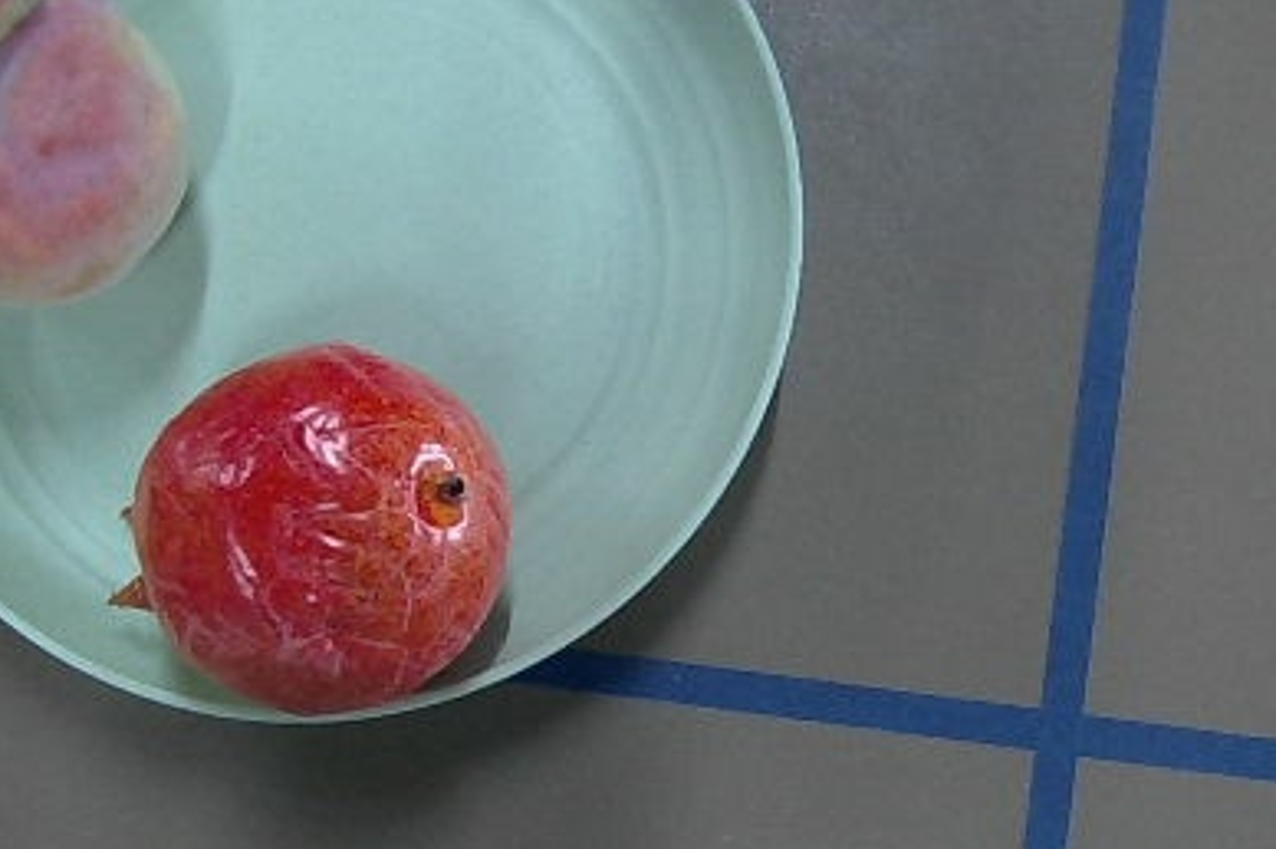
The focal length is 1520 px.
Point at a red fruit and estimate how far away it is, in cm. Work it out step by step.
Pixel: (323, 501)
Edge pixels: (153, 444), (488, 612)
Size in the image = sqrt((488 - 153)**2 + (612 - 444)**2) = 375 px
Physical size ~ 7.8 cm
Distance from the camera = focal length * physical size / size in the image = 1520 * 7.8 / 375 = 31.6 cm
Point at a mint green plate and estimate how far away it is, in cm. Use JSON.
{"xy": [475, 74], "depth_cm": 38.2}
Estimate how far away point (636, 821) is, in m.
0.374
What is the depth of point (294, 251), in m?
0.382
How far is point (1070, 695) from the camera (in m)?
0.371
